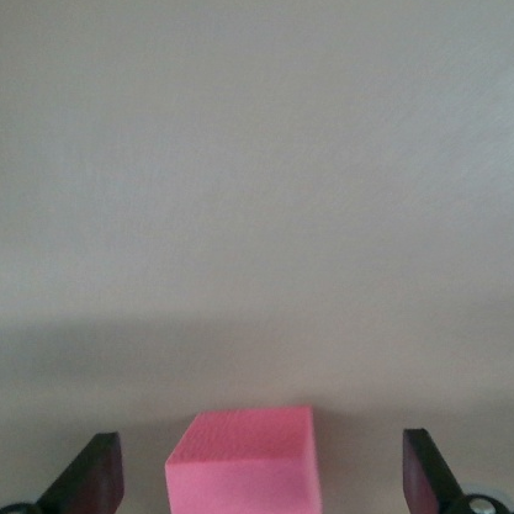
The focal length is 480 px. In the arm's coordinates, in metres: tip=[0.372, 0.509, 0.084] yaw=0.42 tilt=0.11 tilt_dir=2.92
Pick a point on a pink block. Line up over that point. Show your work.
Pink block: at (242, 467)
Spot straight below the gripper: (289, 366)
Error right in the picture ≈ -0.014 m
Error up in the picture ≈ -0.023 m
Picture right, in the arm's axes = (cos(yaw), sin(yaw)) = (cos(0.42), sin(0.42)) = (0.913, 0.408)
Picture up, in the arm's axes = (-sin(yaw), cos(yaw)) = (-0.408, 0.913)
Move = error right · picture right + error up · picture up = -0.014 · (0.913, 0.408) + (-0.023) · (-0.408, 0.913) = (-0.003, -0.027) m
Goal = tip + move = (0.372, 0.509) + (-0.003, -0.027) = (0.369, 0.482) m
Distance to move = √((-0.003)² + (-0.027)²) = 0.027 m
Lined up already (within 0.02 m)? 0.027 ≥ 0.02, so no
